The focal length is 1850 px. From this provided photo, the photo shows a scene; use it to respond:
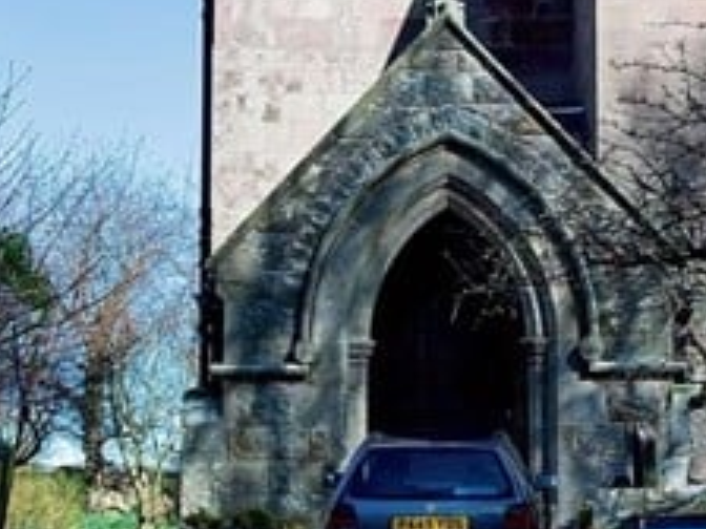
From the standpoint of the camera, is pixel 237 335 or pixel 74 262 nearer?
pixel 237 335

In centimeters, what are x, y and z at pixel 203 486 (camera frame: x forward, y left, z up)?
(1733, 137, -204)

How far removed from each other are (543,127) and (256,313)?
10.5ft

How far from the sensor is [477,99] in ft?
57.3

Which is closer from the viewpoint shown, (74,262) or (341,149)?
(341,149)

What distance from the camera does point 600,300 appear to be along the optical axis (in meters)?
17.1

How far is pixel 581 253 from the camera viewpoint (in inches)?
661

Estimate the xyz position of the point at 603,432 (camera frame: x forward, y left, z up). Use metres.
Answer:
(17.10, -2.32, -1.57)

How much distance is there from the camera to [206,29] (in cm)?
2246

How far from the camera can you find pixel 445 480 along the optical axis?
13477mm

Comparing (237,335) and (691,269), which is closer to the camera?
(691,269)

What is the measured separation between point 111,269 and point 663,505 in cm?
3915

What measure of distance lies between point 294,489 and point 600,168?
13.5ft

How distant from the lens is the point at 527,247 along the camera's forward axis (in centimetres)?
1739

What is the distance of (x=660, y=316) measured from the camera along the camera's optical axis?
17.1m

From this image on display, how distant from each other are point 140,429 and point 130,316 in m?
3.01

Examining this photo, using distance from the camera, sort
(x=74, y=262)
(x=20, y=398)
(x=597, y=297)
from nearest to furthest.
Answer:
(x=597, y=297)
(x=20, y=398)
(x=74, y=262)

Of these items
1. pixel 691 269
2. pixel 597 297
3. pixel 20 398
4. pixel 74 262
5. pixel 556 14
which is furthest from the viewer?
pixel 74 262

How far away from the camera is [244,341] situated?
683 inches

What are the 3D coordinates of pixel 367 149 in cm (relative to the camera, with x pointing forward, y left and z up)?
(1759, -14, 109)

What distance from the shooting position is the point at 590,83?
768 inches

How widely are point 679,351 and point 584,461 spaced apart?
4.46ft

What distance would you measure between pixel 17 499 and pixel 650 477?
84.3ft
